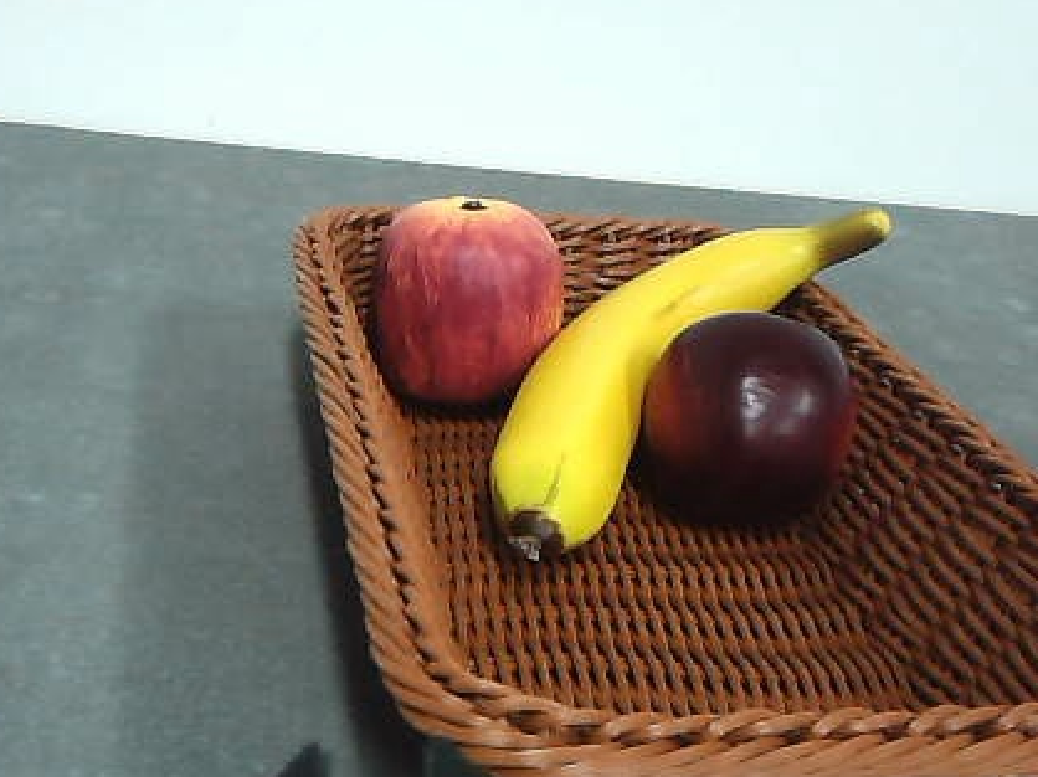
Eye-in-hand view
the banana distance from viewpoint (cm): 36.8
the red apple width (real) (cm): 6.6
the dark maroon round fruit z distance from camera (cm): 33.8
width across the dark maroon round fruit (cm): 6.2
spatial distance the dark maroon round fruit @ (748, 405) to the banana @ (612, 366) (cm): 4.9
